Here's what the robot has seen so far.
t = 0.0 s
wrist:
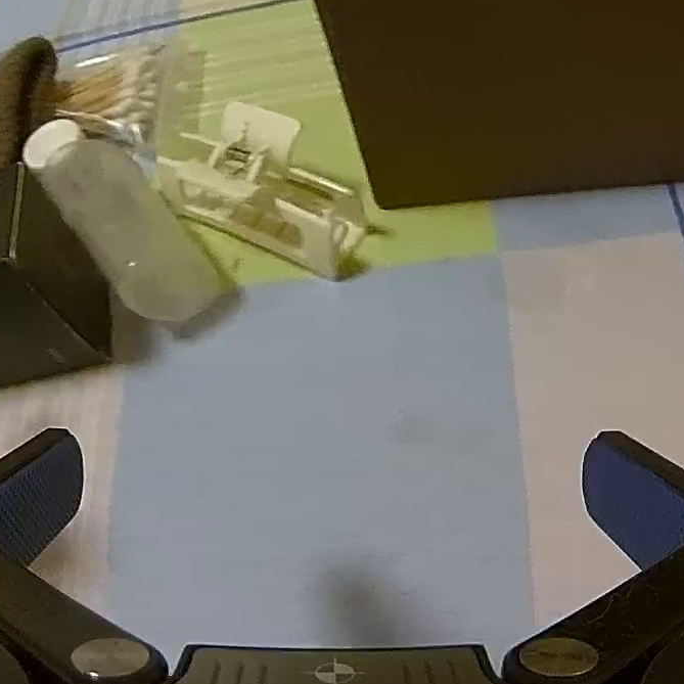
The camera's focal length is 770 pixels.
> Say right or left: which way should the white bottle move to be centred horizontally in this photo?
right
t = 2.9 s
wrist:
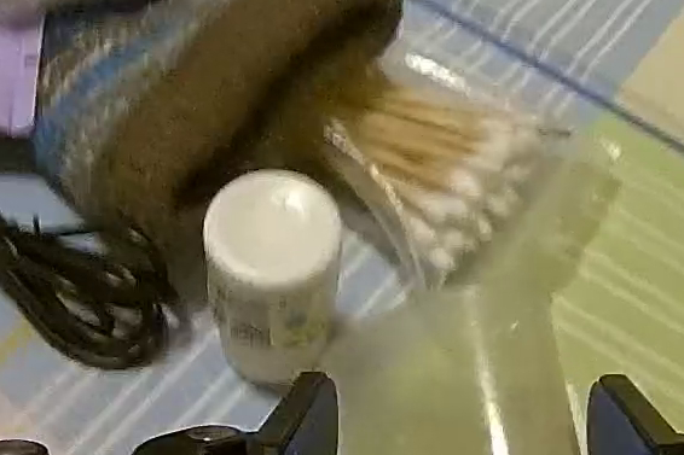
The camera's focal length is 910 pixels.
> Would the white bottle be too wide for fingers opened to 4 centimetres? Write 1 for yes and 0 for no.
0
